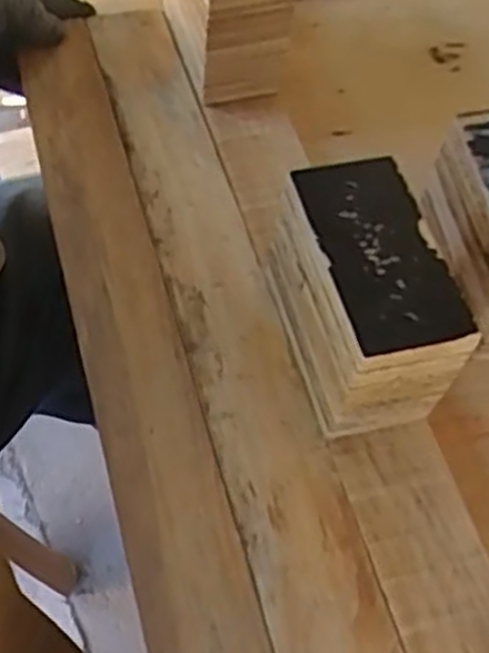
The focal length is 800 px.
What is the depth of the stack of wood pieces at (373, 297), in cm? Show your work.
Endpoints: (318, 166), (414, 421)
Physical span ≈ 14.6 cm
Apparent span = √((414 - 318)² + (421 - 166)²) = 272 px
Depth = focal length · physical span / apparent span = 800 · 14.6 / 272 = 42.9 cm
